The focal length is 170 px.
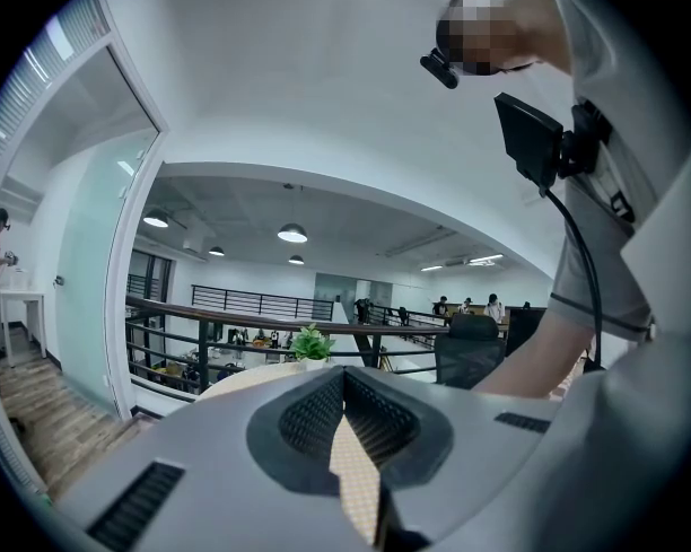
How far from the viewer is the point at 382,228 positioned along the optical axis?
5.294m

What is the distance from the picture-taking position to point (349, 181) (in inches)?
52.78

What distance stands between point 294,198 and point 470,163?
3794mm

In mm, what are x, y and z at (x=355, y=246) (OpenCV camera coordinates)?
(422, -1292, 7378)

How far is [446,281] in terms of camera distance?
689.8 centimetres

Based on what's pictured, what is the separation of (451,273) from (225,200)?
871.8cm

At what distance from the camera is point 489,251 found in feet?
16.252

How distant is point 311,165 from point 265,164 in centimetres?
37.1

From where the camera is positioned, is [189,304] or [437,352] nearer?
[437,352]

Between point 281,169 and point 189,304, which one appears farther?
point 189,304

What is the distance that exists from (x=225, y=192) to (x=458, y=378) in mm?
5480

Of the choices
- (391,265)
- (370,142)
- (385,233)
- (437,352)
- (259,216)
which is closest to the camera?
(437,352)

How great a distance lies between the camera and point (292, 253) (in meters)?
6.860

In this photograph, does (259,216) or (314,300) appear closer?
(259,216)

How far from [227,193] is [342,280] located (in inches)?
216.02

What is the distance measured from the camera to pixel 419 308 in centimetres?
772.0

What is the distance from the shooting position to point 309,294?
23.904ft

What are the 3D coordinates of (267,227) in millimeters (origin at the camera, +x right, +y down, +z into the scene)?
(-2798, -1761, 5634)

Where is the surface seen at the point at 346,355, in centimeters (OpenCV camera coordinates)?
(0.7, 65.4, 131.9)

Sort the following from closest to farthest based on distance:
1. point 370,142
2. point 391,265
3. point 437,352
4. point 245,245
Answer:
point 437,352
point 370,142
point 245,245
point 391,265

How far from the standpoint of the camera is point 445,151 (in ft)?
5.965

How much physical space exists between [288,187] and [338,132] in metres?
1.545

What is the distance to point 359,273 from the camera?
7.405m
